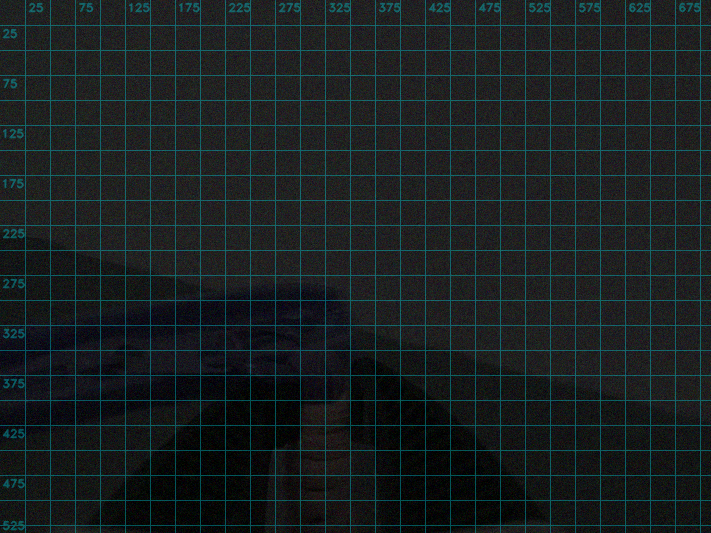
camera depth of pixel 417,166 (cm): 48.1
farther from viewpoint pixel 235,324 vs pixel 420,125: pixel 420,125
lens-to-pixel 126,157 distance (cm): 50.1
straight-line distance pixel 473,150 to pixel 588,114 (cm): 9.7
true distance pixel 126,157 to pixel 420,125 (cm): 26.6
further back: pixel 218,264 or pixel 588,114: pixel 218,264
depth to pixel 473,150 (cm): 47.1
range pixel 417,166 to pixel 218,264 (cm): 21.5
